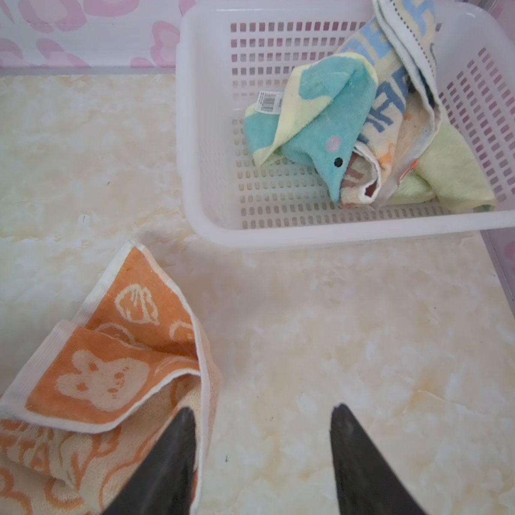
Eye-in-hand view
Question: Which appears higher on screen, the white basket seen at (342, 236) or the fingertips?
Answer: the white basket seen at (342, 236)

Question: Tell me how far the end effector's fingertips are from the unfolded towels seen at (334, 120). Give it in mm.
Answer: around 278 millimetres

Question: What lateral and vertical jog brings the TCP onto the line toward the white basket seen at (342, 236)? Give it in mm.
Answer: right by 63 millimetres, then up by 4 millimetres

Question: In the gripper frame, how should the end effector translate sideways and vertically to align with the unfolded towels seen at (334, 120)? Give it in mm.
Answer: right by 77 millimetres, then up by 73 millimetres

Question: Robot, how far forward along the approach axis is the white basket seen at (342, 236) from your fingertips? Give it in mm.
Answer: around 136 millimetres

